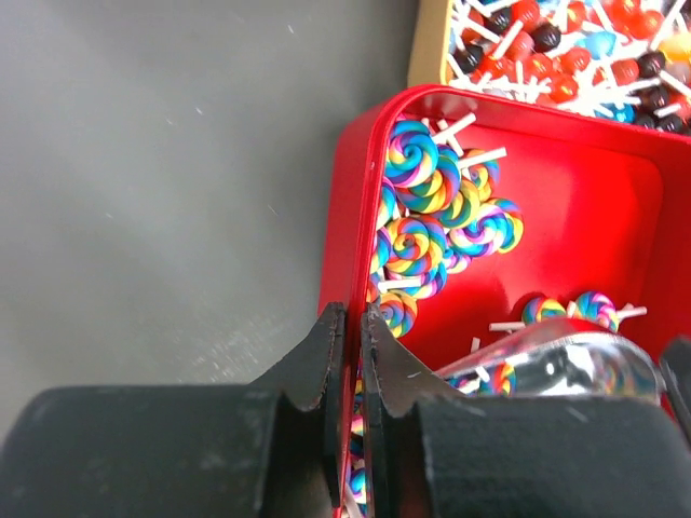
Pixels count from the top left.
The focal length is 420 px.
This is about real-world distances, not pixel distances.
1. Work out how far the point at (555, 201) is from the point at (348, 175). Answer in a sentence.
The actual distance between the point at (555, 201) and the point at (348, 175) is close to 4.7 inches.
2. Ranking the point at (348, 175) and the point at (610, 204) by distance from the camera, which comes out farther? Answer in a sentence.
Of the point at (348, 175) and the point at (610, 204), the one with the larger depth is the point at (610, 204).
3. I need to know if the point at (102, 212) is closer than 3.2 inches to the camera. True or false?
False
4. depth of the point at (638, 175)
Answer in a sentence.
The range from the camera to the point at (638, 175) is 8.6 inches.
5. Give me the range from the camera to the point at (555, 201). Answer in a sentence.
In camera coordinates, the point at (555, 201) has a depth of 8.4 inches.
